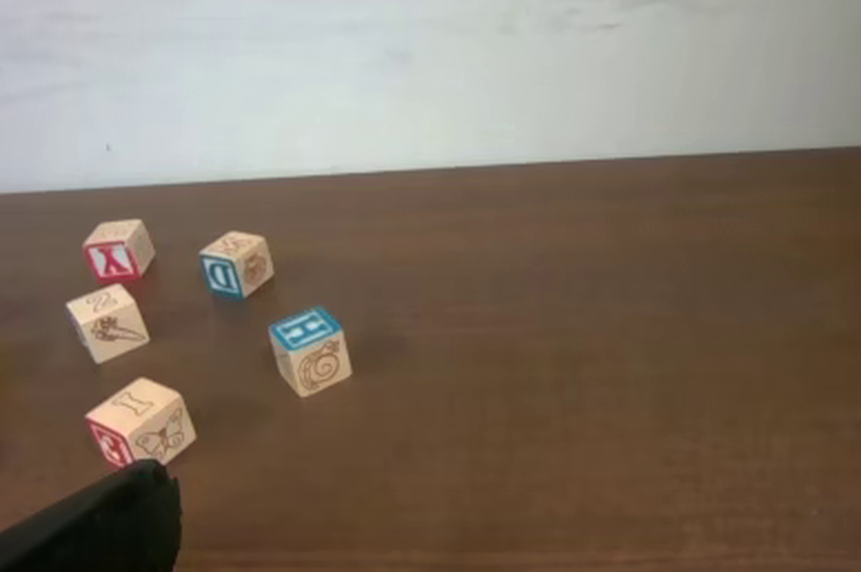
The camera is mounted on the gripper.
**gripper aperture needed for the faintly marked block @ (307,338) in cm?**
About 3.6 centimeters, judging by the image.

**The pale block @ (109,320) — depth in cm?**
Roughly 40.4 centimeters.

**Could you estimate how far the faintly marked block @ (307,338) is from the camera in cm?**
36.9 centimeters, roughly.

